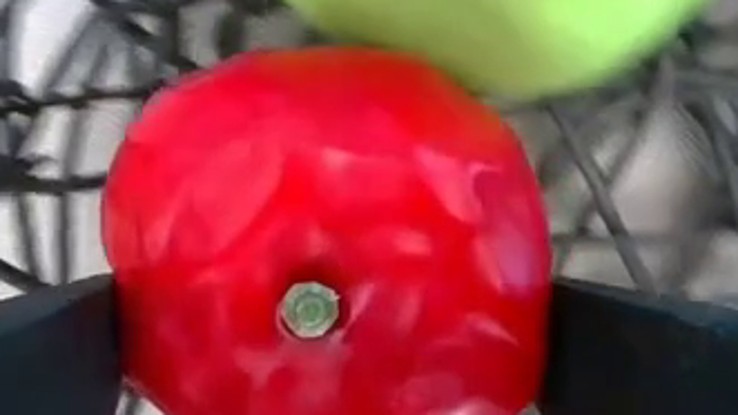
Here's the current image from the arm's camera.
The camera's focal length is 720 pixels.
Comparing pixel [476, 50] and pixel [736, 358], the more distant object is pixel [476, 50].
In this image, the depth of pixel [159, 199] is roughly 9.1 cm.
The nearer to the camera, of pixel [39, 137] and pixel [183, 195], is pixel [183, 195].
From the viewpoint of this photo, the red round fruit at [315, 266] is 8.8 cm away.
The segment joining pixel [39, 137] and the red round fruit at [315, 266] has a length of 10.1 cm.
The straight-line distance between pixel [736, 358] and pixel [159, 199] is 6.5 cm.
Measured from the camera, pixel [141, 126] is 9.7 cm away.
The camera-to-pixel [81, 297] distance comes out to 8.0 cm.
